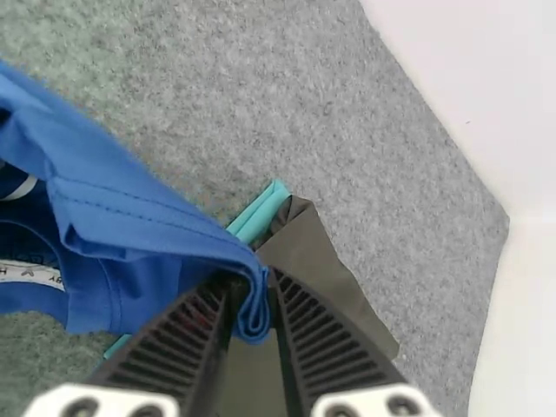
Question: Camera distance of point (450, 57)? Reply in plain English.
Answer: Point (450, 57) appears at a camera distance of 42.5 cm.

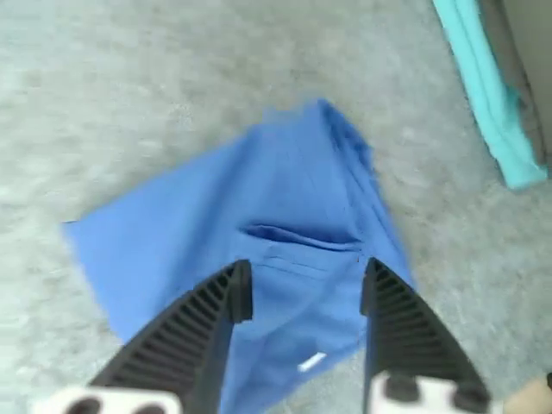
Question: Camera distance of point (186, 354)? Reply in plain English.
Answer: Point (186, 354) appears at a camera distance of 9.0 cm.

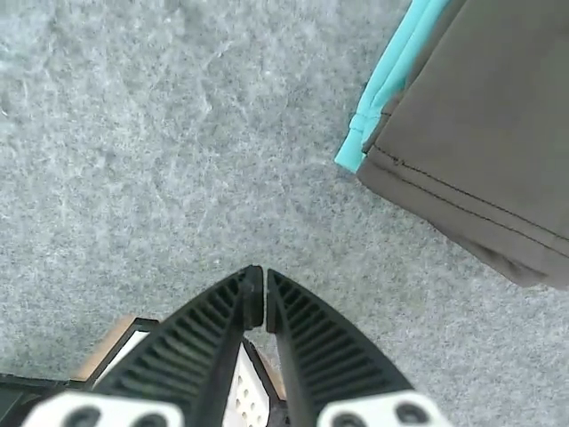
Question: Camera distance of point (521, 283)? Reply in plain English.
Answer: Point (521, 283) appears at a camera distance of 20.5 cm.

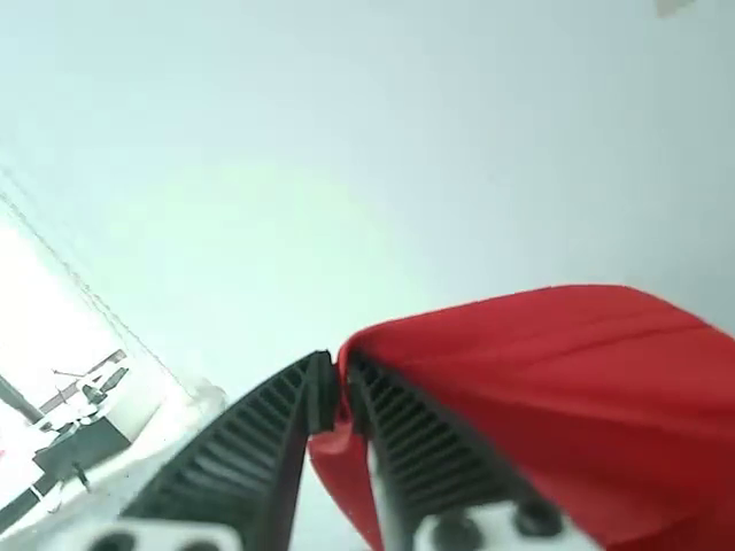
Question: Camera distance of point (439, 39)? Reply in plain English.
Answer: Point (439, 39) appears at a camera distance of 44.2 cm.

